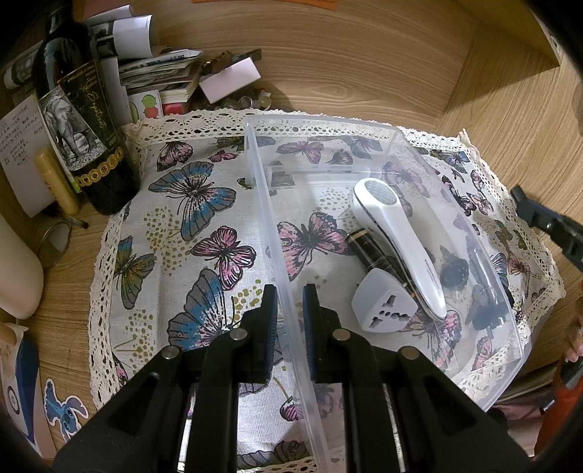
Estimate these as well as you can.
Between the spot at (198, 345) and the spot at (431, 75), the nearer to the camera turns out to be the spot at (198, 345).
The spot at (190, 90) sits 19.9 cm from the camera.
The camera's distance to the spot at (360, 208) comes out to 19.5 cm.
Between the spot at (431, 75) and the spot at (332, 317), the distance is 50.5 cm.
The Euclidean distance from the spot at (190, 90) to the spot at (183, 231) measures 16.6 cm.
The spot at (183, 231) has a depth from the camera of 18.3 cm.
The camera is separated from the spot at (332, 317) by 8.9 cm.
